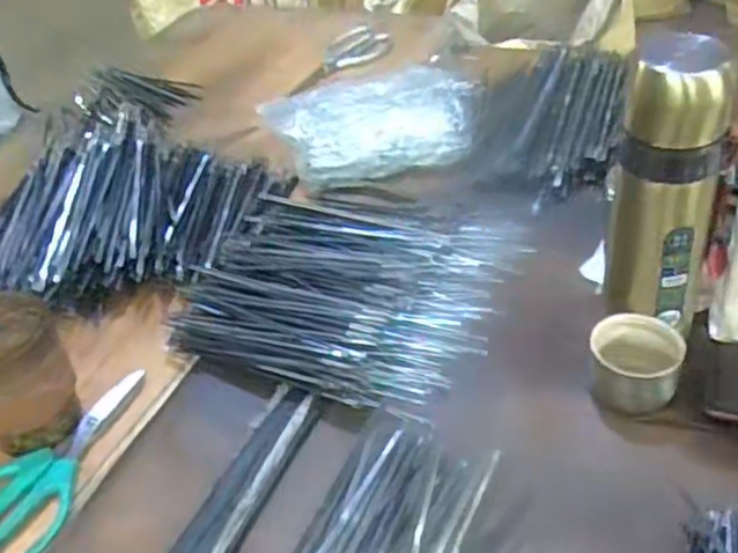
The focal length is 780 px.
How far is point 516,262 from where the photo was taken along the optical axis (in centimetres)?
68.1

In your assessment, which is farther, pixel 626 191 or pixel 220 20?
pixel 220 20

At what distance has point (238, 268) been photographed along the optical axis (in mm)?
697

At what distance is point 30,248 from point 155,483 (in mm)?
299

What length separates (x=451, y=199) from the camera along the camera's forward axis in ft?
2.570

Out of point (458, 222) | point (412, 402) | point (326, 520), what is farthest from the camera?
point (458, 222)

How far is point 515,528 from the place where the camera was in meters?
0.490

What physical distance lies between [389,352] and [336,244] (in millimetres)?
149

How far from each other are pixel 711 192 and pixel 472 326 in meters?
0.205

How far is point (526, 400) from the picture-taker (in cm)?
56.8

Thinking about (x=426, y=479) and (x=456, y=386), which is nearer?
(x=426, y=479)

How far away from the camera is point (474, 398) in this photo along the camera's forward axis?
571mm

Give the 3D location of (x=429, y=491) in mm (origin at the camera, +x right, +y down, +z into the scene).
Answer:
(39, 139, 501)

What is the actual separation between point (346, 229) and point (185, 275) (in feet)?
0.499

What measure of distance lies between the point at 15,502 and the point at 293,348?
0.228 meters

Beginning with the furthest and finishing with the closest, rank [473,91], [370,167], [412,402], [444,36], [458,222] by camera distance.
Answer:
[444,36], [473,91], [370,167], [458,222], [412,402]

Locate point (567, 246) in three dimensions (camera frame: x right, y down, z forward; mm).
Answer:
(178, -26, 694)

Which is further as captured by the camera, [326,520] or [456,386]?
[456,386]

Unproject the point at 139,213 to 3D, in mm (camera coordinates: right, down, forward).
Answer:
(-220, -60, 744)

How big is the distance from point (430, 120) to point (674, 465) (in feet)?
1.447

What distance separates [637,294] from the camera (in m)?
0.549

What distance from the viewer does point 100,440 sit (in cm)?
60.6

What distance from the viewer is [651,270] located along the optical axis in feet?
1.770
